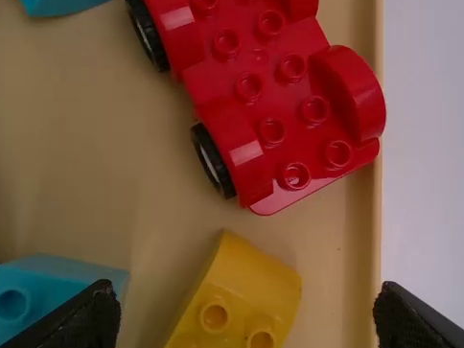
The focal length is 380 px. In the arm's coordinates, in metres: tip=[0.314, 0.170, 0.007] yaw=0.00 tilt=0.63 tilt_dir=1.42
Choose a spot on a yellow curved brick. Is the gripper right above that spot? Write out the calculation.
Yellow curved brick: pixel (230, 317)
Spot straight below the gripper: (237, 289)
Error right in the image ≈ -0.003 m
Error up in the image ≈ -0.008 m
Image right, in the arm's axes = (cos(yaw), sin(yaw)) = (cos(0.00), sin(0.00)) = (1.000, 0.000)
Image up, in the arm's axes = (-sin(yaw), cos(yaw)) = (0.000, 1.000)
Move = error right * image right + error up * image up = -0.003 * (1.000, 0.000) + (-0.008) * (0.000, 1.000) = (-0.003, -0.008) m
Target = tip + move = (0.314, 0.170) + (-0.003, -0.008) = (0.311, 0.162) m
Distance to move = sqrt((-0.003)^2 + (-0.008)^2) = 0.009 m
Lined up (within 0.02 m)? 0.009 < 0.02, so yes
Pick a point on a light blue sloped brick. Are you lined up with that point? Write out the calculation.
Light blue sloped brick: pixel (48, 297)
Spot straight below the gripper: (237, 289)
Error right in the image ≈ -0.051 m
Error up in the image ≈ 0.001 m
Image right, in the arm's axes = (cos(yaw), sin(yaw)) = (cos(0.00), sin(0.00)) = (1.000, 0.000)
Image up, in the arm's axes = (-sin(yaw), cos(yaw)) = (0.000, 1.000)
Move = error right * image right + error up * image up = -0.051 * (1.000, 0.000) + 0.001 * (0.000, 1.000) = (-0.051, 0.001) m
Target = tip + move = (0.314, 0.170) + (-0.051, 0.001) = (0.263, 0.171) m
Distance to move = sqrt((-0.051)^2 + 0.001^2) = 0.051 m
Lined up (within 0.02 m)? 0.051 >= 0.02, so no
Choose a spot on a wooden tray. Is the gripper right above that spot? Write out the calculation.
Wooden tray: pixel (369, 221)
Spot straight below the gripper: (237, 289)
Error right in the image ≈ 0.051 m
Error up in the image ≈ 0.021 m
Image right, in the arm's axes = (cos(yaw), sin(yaw)) = (cos(0.00), sin(0.00)) = (1.000, 0.000)
Image up, in the arm's axes = (-sin(yaw), cos(yaw)) = (0.000, 1.000)
Move = error right * image right + error up * image up = 0.051 * (1.000, 0.000) + 0.021 * (0.000, 1.000) = (0.051, 0.021) m
Target = tip + move = (0.314, 0.170) + (0.051, 0.021) = (0.365, 0.191) m
Distance to move = sqrt(0.051^2 + 0.021^2) = 0.055 m
Lined up (within 0.02 m)? 0.055 >= 0.02, so no
